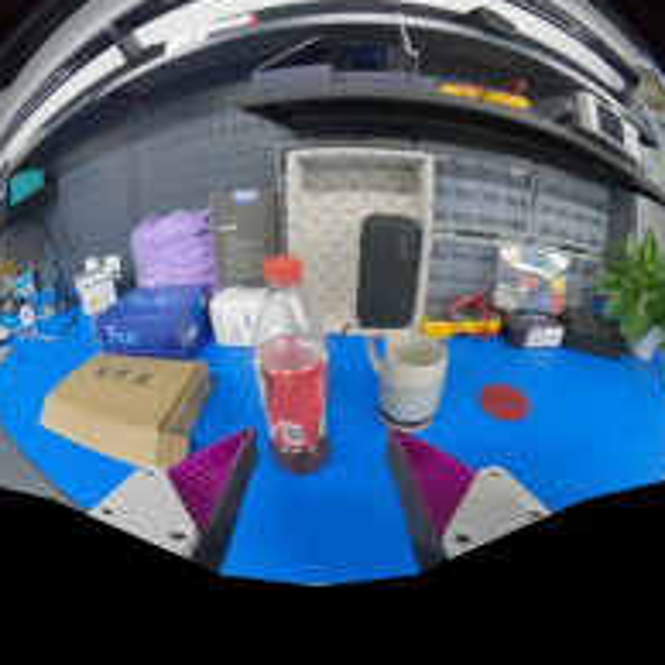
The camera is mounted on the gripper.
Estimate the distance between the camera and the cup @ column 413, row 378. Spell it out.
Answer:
Thirty-three centimetres
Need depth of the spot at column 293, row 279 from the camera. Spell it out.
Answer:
Twenty-two centimetres
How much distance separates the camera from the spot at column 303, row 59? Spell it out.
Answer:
Thirty-nine centimetres
